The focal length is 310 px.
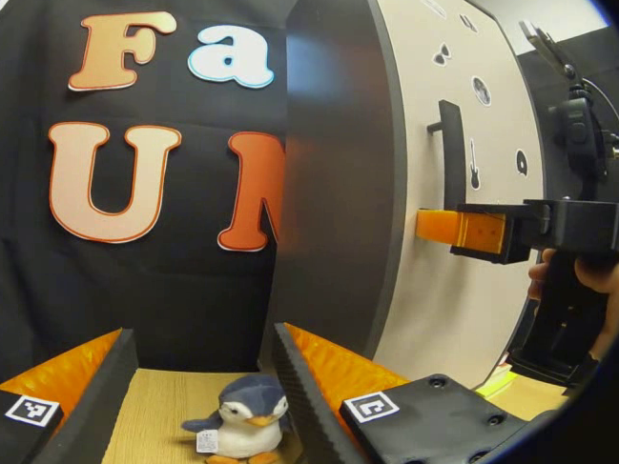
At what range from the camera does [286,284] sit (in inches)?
20.67

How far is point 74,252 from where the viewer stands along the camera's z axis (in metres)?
0.539

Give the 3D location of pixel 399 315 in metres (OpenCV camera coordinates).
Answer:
(0.098, 0.097, 0.298)

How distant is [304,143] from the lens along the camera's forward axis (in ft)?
1.626

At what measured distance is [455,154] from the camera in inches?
10.38

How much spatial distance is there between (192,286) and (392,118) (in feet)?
1.866

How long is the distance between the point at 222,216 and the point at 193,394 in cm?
47.7

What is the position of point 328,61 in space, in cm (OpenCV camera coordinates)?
(5.0, -28.2, 39.5)

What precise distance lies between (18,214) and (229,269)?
545 mm

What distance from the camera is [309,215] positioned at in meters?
0.468

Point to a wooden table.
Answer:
(163, 456)

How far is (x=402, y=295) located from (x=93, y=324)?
2.282 ft

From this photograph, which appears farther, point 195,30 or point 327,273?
point 195,30

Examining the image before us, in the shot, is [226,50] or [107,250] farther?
[226,50]

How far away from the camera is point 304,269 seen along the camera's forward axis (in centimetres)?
46.3

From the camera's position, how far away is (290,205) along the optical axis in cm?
54.7

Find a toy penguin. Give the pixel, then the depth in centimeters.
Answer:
(244, 421), 34.4 centimeters

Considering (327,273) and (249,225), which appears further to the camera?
(249,225)

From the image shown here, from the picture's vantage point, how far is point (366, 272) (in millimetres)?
315
